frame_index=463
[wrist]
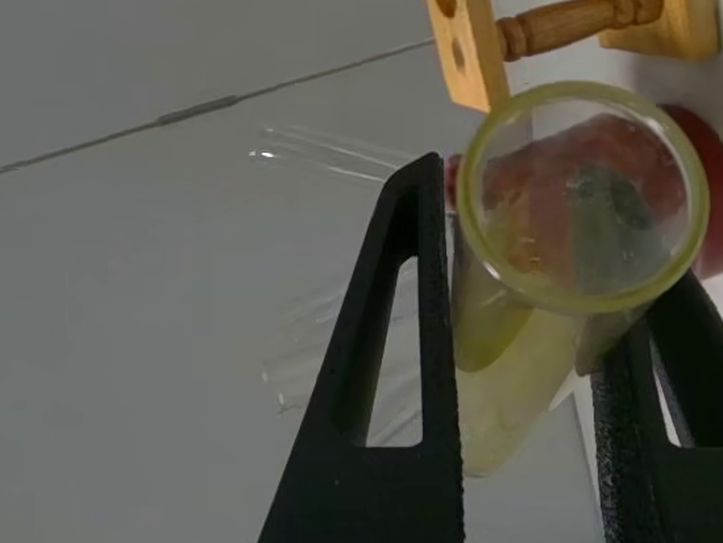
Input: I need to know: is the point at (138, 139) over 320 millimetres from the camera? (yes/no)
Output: yes
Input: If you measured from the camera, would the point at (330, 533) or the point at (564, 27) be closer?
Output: The closer one is the point at (330, 533).
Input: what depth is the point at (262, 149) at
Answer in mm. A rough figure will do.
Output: About 475 millimetres.
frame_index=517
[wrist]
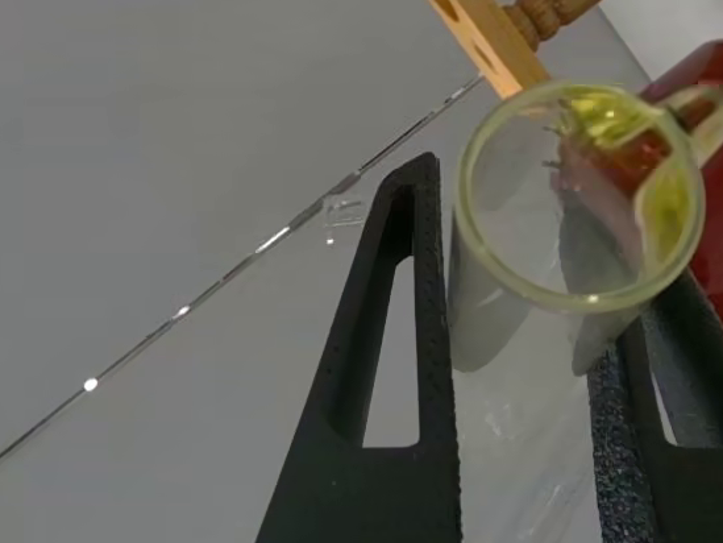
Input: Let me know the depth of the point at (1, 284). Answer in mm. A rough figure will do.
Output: 454 millimetres from the camera.
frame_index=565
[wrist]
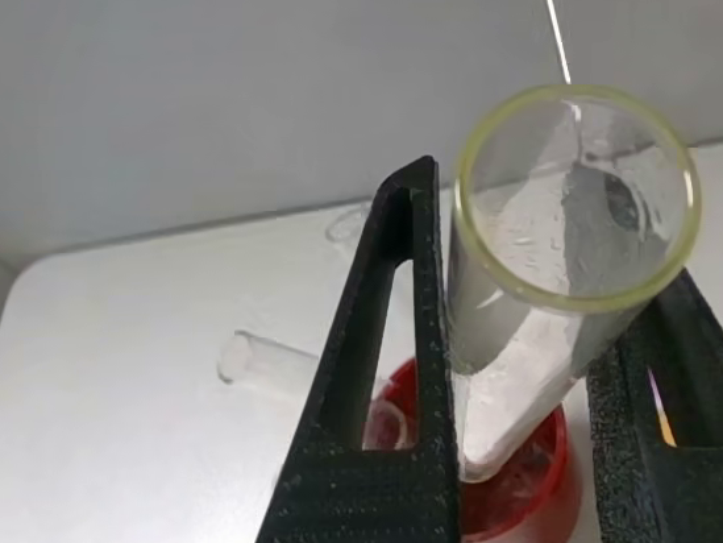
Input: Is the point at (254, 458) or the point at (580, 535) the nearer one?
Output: The point at (580, 535) is nearer.
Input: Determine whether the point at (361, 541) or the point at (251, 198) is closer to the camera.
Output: The point at (361, 541) is closest.
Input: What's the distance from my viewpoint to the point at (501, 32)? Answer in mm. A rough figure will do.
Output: About 404 millimetres.
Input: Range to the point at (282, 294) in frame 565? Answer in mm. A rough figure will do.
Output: Around 521 millimetres.
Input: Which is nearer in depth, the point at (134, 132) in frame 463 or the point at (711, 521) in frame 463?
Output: The point at (711, 521) in frame 463, it seems.
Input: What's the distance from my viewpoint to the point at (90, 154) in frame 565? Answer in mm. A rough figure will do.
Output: Its depth is about 509 millimetres.
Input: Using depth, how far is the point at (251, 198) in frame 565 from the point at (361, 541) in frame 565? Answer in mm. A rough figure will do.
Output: The distance is about 474 millimetres.
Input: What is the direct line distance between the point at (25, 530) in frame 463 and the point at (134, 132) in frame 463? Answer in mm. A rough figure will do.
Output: 240 millimetres or so.
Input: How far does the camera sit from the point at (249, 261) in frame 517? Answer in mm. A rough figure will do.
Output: Approximately 454 millimetres.
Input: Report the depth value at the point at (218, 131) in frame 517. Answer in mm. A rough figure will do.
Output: The camera is 438 millimetres from the point at (218, 131) in frame 517.
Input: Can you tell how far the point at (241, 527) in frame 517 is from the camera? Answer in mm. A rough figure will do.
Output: Maybe 489 millimetres.
